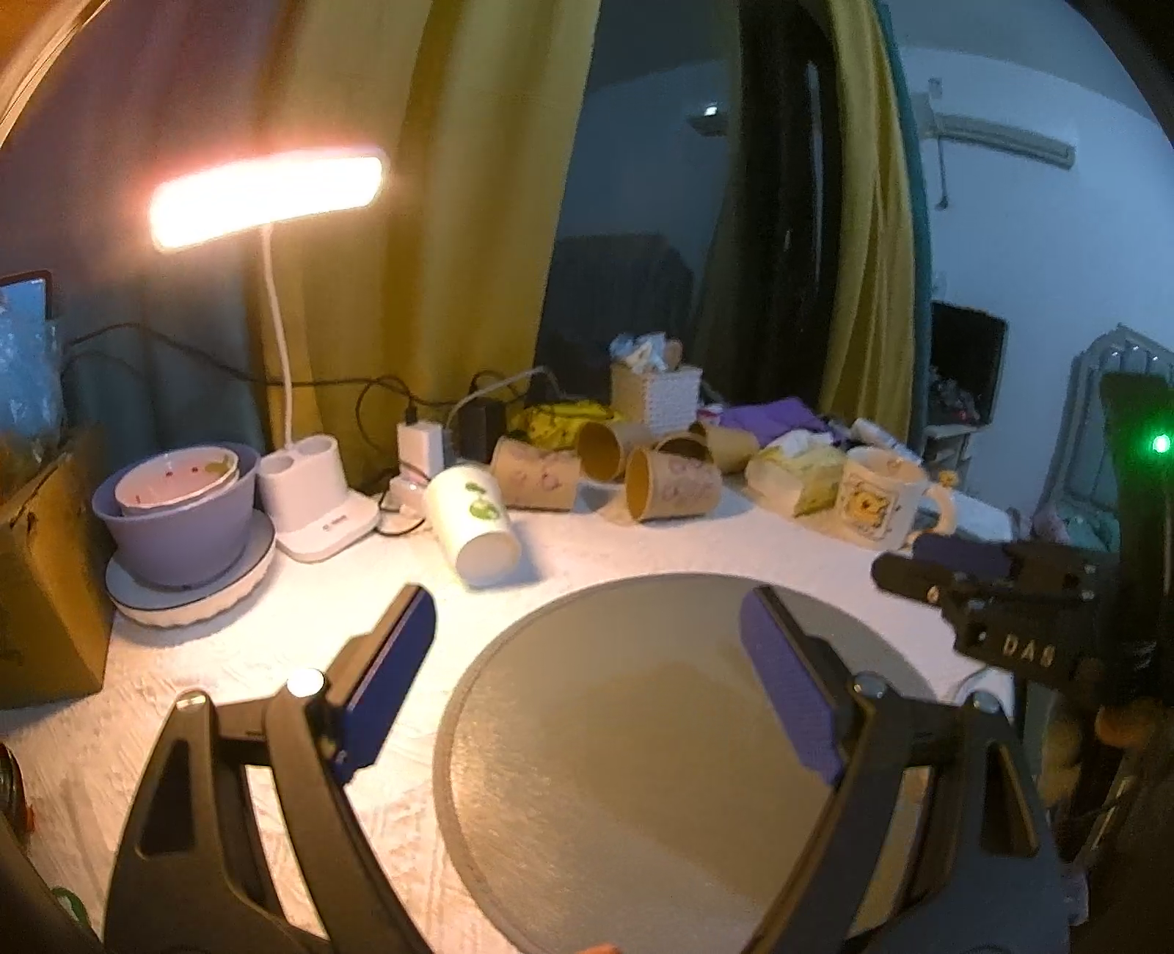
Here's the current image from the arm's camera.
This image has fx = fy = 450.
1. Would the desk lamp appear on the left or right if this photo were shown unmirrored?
left
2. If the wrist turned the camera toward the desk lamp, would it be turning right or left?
left
